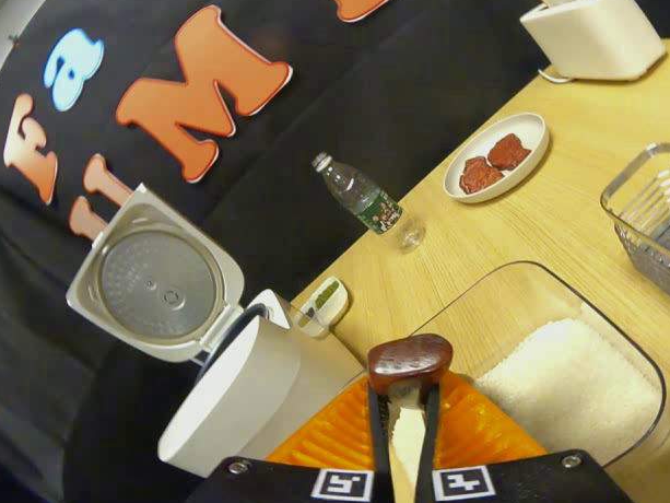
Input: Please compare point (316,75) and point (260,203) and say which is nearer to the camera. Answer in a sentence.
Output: Checking point (316,75) against point (260,203), the one with less depth is point (316,75).
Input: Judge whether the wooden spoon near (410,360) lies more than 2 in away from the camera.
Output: yes
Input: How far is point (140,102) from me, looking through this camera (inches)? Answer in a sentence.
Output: The z-distance from the camera to point (140,102) is 26.2 in.
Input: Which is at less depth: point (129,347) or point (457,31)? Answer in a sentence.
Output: Of point (129,347) and point (457,31), the camera is closer to point (457,31).
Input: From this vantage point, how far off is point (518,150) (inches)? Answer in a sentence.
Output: Point (518,150) sits 19.3 in from the camera.
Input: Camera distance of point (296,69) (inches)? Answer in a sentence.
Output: Measured from the camera, point (296,69) is 25.1 in away.
